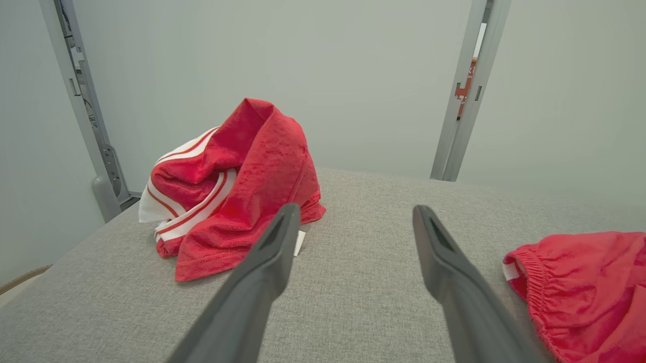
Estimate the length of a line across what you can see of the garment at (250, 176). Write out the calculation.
Real span ≈ 16.5 cm
Opposite edges: (155, 230), (307, 145)
Span in pixels = √((307 − 155)² + (230 − 145)²) = 174 px
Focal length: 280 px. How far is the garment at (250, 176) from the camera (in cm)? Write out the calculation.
Depth = focal length × real span ÷ span in pixels = 280 × 16.5 ÷ 174 = 26.6 cm
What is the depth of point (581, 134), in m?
0.713
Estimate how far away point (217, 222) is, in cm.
25.9
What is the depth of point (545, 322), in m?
0.214
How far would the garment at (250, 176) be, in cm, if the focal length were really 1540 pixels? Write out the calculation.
Depth = focal length × real span ÷ span in pixels = 1540 × 16.5 ÷ 174 = 146.0 cm
